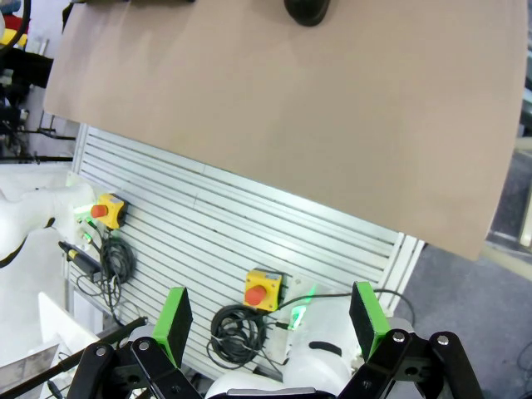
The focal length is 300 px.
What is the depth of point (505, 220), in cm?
112.1
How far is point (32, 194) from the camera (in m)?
0.658
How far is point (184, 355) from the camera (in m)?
0.810
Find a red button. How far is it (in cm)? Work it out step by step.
Location: (255, 294)
Edge pixels: (247, 302), (263, 287)
Apparent size = sqrt((263 - 247)^2 + (302 - 287)^2) = 22 px
True size ≈ 4.7 cm
Depth = focal length * true size / apparent size = 300 * 4.7 / 22 = 64.1 cm
